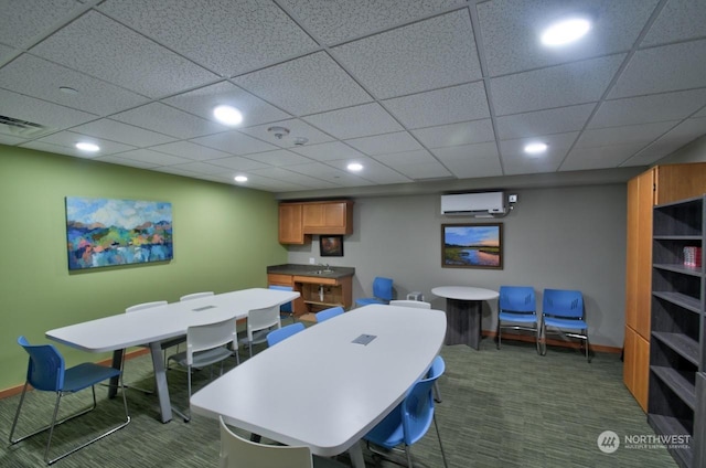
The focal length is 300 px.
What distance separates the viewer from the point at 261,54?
1.45m

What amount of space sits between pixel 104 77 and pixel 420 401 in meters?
2.52

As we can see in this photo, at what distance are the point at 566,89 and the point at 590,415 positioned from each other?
2794 mm

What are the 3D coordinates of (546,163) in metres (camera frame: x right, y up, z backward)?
(2.35, 0.85, -3.68)

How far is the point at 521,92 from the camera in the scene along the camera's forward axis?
1818 millimetres

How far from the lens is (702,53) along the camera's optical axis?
1411 mm

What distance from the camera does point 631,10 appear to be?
1.14m

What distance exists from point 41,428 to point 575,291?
605 cm

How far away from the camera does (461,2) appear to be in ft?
3.69

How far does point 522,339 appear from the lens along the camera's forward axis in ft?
15.4

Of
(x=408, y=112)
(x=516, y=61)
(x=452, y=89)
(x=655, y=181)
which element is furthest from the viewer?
(x=655, y=181)

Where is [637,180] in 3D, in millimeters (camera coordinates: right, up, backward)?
(2739, 516, -2924)

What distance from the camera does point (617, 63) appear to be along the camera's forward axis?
4.91 ft

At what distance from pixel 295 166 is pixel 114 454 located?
3.11 meters

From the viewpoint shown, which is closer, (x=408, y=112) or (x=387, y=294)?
(x=408, y=112)

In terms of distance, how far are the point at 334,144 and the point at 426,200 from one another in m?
2.91

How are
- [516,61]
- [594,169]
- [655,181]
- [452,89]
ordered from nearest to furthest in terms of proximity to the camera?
[516,61]
[452,89]
[655,181]
[594,169]

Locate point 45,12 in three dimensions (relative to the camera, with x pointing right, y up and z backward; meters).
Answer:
(-1.19, 0.86, -1.18)

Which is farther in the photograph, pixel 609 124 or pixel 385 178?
pixel 385 178

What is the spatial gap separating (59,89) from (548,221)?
5.46 metres

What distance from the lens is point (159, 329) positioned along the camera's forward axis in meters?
2.66

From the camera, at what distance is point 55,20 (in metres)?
1.22

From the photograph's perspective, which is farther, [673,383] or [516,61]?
[673,383]
